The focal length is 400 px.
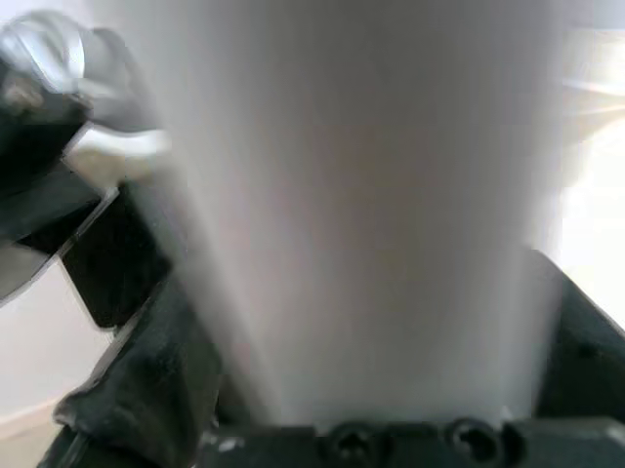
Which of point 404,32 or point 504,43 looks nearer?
point 404,32

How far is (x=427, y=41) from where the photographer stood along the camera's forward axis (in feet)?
0.236

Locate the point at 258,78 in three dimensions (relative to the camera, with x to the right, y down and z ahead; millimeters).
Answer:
(-12, -30, 82)

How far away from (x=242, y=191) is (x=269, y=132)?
15mm

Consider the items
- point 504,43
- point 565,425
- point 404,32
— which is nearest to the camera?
point 565,425

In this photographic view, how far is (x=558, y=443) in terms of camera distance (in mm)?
47

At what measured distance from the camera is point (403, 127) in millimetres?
81

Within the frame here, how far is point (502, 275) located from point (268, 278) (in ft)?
0.164

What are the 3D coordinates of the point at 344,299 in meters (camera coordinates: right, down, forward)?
(0.007, 0.017, 0.092)

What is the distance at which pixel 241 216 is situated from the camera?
3.65 inches

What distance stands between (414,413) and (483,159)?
0.059 meters

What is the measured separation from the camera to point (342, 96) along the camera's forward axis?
0.260 feet

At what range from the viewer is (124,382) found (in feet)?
0.227

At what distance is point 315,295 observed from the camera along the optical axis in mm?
91

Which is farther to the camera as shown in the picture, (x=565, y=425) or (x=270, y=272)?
(x=270, y=272)

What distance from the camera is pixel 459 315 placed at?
0.093 meters

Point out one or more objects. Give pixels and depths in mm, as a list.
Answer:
- leg [341, 195]: 87 mm
